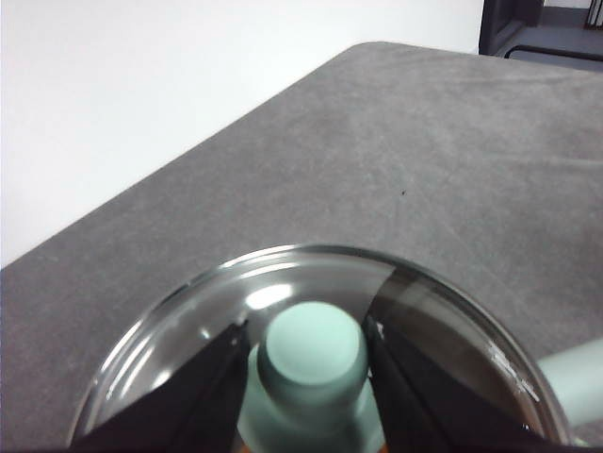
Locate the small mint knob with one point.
x=311, y=354
